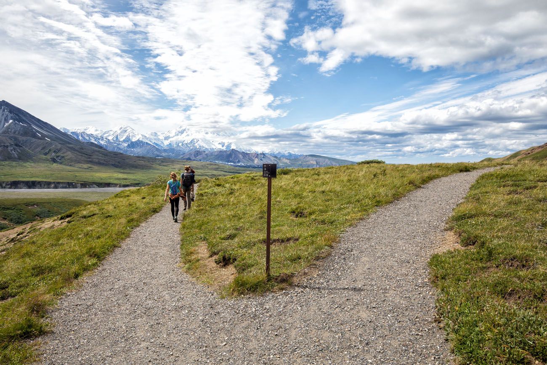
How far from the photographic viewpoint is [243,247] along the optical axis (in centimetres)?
1421

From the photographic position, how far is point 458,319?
7.09m

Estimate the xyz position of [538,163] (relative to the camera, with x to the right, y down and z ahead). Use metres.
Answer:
(26.04, -1.86, 27.83)

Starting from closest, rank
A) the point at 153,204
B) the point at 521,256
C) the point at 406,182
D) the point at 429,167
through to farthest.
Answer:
the point at 521,256 → the point at 406,182 → the point at 153,204 → the point at 429,167

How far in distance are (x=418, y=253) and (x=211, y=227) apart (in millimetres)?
12208

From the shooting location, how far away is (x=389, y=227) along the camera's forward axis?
49.2 feet

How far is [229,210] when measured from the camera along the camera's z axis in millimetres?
22547

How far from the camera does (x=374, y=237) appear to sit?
545 inches

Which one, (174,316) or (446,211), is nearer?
(174,316)

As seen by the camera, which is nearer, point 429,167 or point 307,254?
point 307,254

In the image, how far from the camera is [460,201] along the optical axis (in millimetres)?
18062

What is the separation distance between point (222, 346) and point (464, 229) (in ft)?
36.0

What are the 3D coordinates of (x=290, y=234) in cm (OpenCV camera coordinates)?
(91, 271, 1474)

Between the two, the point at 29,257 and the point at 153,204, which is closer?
the point at 29,257

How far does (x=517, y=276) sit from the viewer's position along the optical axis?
27.3 feet

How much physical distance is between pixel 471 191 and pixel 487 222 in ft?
28.7

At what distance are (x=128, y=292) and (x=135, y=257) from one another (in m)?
4.50

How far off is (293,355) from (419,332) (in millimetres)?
3288

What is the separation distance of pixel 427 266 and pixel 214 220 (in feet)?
45.4

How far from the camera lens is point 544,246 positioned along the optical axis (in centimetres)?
963

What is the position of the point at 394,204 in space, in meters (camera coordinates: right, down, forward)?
(8.30, 1.50, 19.45)

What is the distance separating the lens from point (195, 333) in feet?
27.8

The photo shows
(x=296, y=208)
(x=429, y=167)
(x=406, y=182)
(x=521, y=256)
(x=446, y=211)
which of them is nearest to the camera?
(x=521, y=256)
